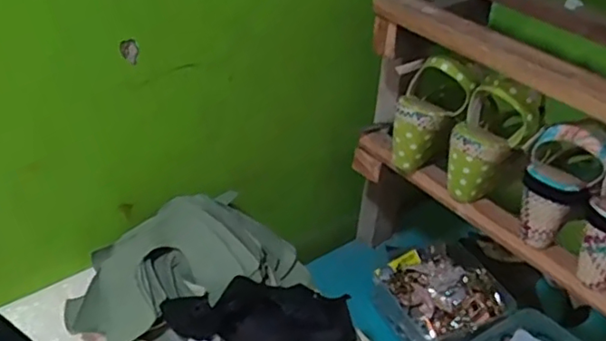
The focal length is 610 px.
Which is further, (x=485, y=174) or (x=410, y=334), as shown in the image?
(x=410, y=334)

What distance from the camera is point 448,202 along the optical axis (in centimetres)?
74.4

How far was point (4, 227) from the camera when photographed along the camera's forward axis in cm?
66.1

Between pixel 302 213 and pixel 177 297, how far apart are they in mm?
343

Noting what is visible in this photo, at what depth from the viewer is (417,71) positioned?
770 millimetres

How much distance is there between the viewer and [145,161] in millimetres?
749

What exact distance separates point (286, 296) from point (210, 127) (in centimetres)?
25.1

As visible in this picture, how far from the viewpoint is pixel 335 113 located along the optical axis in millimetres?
920

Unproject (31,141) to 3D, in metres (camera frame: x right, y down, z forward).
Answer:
(-0.286, -0.031, 0.642)

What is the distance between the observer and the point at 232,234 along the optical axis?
2.323ft

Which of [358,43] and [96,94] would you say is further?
[358,43]

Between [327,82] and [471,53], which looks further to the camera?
[327,82]

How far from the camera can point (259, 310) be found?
2.165ft

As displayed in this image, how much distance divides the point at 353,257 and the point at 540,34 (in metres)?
0.464

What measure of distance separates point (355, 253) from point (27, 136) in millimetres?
566

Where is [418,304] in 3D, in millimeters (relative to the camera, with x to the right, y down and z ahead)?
(158, 183, 834)

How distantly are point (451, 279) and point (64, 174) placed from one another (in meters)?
0.532

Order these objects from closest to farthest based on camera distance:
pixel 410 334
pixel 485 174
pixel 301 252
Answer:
pixel 485 174 → pixel 410 334 → pixel 301 252

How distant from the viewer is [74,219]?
72.4 cm

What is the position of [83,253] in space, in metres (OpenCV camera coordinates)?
(-0.268, 0.101, 0.748)

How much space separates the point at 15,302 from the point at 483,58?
58.6 centimetres

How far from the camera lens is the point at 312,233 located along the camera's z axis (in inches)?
39.45

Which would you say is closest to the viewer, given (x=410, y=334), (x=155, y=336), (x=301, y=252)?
(x=155, y=336)
